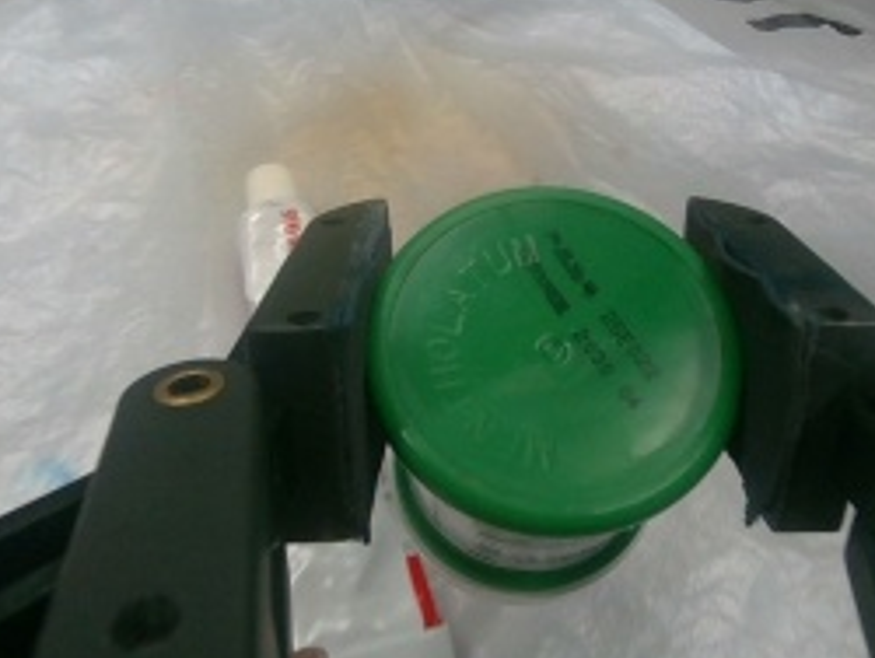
Taking the green lid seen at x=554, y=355 as the reference point, is the white bottle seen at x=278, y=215 to the right or to the left in the picture?
left
Robot gripper fingers open to 1.5 centimetres: is the green lid narrow enough to fit between them? True or false?
false
in the picture, is the white bottle down or up relative to the green lid?
up
If the green lid stays put, does the white bottle need a nudge closer to the camera or farther from the camera to meet it?
closer
